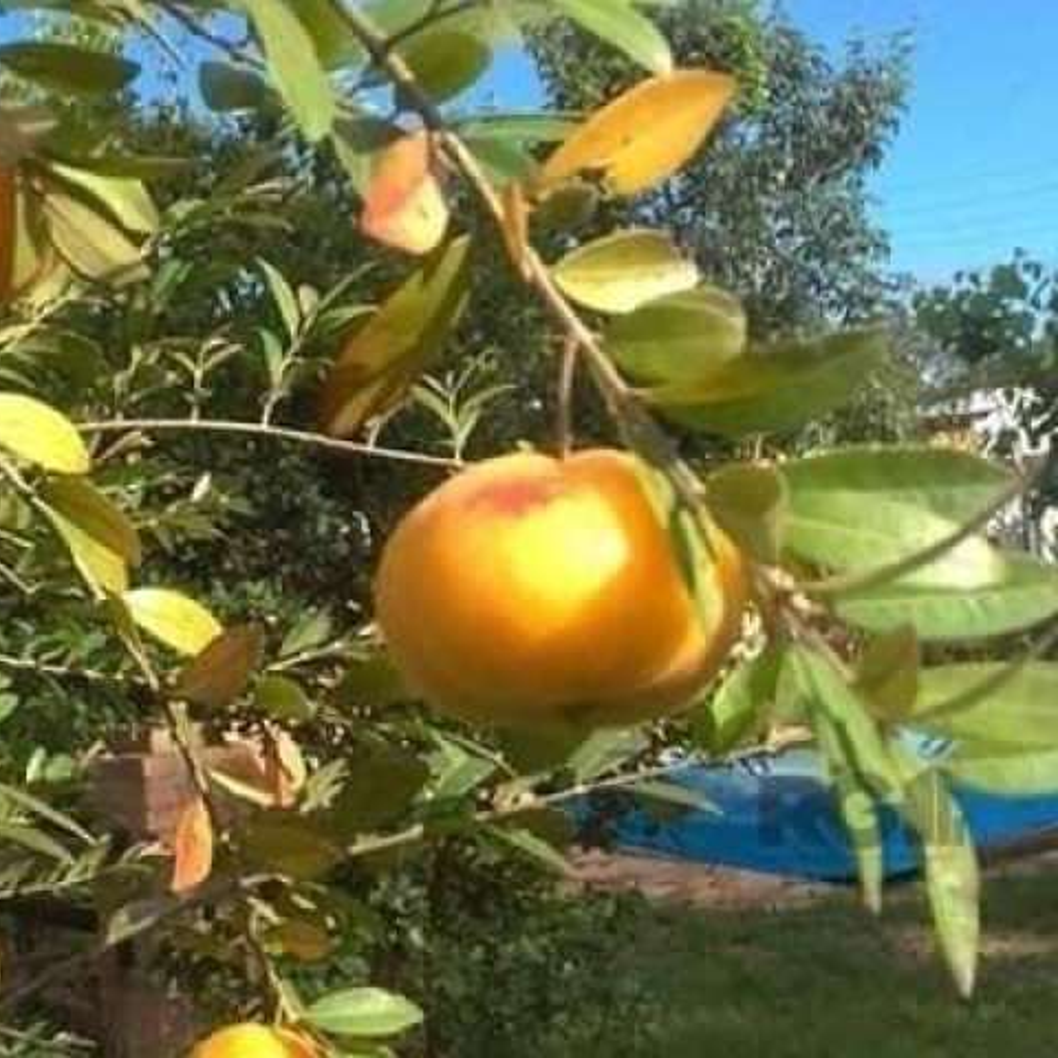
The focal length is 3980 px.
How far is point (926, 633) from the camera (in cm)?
35.9
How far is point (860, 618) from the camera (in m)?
0.360
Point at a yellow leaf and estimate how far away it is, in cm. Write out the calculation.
Pixel: (644, 131)
Edges: (541, 186), (732, 84)
Size in pixels = √((732 - 541)² + (186 - 84)²) = 217 px
Actual size ≈ 2.1 cm
Depth = focal length × actual size / size in pixels = 3980 × 2.1 / 217 = 38.5 cm
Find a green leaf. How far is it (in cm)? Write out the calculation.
Pixel: (774, 386)
Edges: (664, 415), (884, 355)
Size in pixels = √((884 - 664)² + (415 - 355)²) = 228 px
Actual size ≈ 2.1 cm
Depth = focal length × actual size / size in pixels = 3980 × 2.1 / 228 = 36.7 cm
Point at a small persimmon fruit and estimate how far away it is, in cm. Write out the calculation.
Pixel: (556, 596)
Edges: (380, 583), (741, 609)
Size in pixels = √((741 - 380)² + (609 - 583)²) = 362 px
Actual size ≈ 3.2 cm
Depth = focal length × actual size / size in pixels = 3980 × 3.2 / 362 = 35.2 cm
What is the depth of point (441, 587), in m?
0.347
